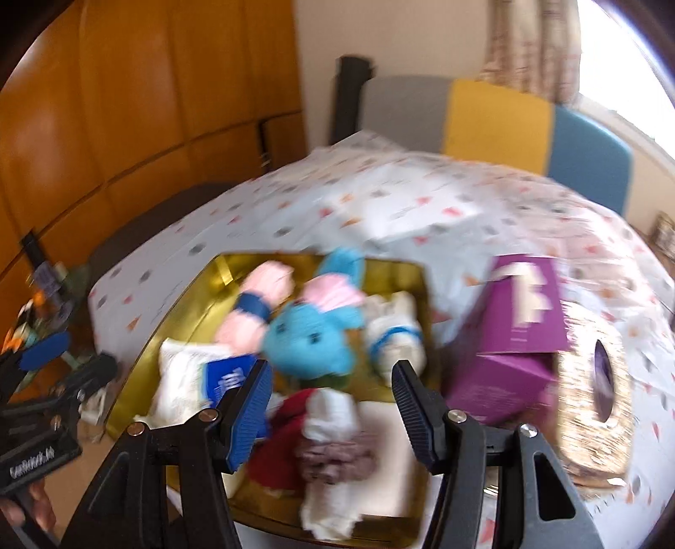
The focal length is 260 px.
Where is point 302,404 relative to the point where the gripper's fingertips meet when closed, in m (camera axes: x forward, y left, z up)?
(0.059, 0.024, -0.049)

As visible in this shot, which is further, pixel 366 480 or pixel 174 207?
pixel 174 207

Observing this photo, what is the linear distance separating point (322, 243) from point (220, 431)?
14.33 inches

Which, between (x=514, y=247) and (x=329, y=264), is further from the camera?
(x=514, y=247)

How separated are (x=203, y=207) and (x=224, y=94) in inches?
27.19

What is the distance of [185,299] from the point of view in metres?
0.282

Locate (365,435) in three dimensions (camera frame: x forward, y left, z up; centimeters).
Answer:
(16.0, -2.4, -9.7)

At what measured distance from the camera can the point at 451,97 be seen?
25.87 inches

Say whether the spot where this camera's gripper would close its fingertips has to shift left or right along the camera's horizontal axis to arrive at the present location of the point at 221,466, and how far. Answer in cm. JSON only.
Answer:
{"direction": "left", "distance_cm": 3.3}

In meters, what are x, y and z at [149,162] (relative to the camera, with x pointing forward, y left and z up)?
(0.707, 0.694, 0.502)

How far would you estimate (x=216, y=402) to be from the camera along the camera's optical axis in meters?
0.174

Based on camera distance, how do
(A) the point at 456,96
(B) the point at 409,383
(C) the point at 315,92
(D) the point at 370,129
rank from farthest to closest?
(C) the point at 315,92 > (D) the point at 370,129 > (A) the point at 456,96 > (B) the point at 409,383

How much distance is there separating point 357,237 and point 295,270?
0.128 metres

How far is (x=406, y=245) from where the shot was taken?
1.307 ft

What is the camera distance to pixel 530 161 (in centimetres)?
59.3

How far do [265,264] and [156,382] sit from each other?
0.634 feet

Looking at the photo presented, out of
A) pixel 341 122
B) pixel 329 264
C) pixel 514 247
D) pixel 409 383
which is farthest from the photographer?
pixel 341 122

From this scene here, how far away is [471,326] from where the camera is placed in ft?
0.585

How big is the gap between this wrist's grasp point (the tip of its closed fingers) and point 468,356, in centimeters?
9.6

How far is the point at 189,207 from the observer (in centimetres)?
66.8

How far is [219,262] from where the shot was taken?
0.337m

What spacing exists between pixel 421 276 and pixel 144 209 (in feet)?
3.305

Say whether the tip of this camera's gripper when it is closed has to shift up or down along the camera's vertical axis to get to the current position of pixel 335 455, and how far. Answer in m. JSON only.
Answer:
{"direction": "down", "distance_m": 0.061}

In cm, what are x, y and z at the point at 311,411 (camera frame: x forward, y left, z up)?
(15.3, 1.3, -7.4)

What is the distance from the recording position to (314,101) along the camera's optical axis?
1.198 m

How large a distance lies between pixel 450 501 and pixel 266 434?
6.32 inches

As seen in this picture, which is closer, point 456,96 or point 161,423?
point 161,423
